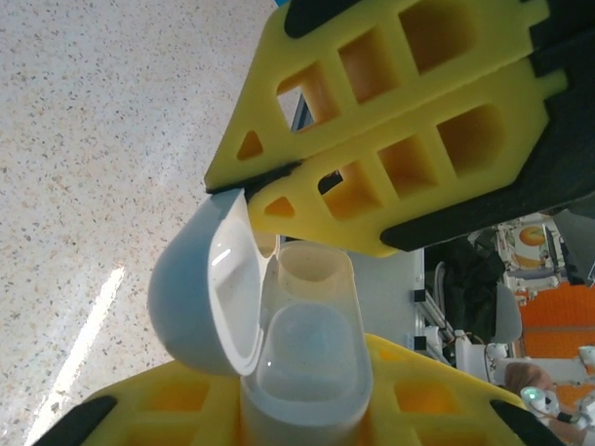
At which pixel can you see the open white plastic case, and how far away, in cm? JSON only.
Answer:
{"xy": [305, 370], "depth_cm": 6.4}

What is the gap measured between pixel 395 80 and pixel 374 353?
51 mm

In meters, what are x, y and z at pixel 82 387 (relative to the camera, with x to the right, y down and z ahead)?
(-0.137, 0.105, 0.240)

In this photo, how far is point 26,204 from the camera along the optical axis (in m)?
0.230

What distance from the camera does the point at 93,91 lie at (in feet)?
0.920

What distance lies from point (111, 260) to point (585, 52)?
283 mm

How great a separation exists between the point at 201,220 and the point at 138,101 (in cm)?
29.5

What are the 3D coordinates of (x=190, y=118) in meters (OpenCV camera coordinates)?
(-0.103, -0.101, 0.362)

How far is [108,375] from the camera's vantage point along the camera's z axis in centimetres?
25.5

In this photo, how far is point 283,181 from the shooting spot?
7.4 cm

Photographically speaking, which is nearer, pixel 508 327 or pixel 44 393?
pixel 44 393

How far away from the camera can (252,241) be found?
7.4cm

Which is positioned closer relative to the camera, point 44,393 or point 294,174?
point 294,174

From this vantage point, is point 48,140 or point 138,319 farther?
point 138,319

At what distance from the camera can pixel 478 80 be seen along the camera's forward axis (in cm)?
6.0

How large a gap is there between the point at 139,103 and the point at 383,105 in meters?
0.302

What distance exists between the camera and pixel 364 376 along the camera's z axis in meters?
0.062

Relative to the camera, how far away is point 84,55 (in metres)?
0.279
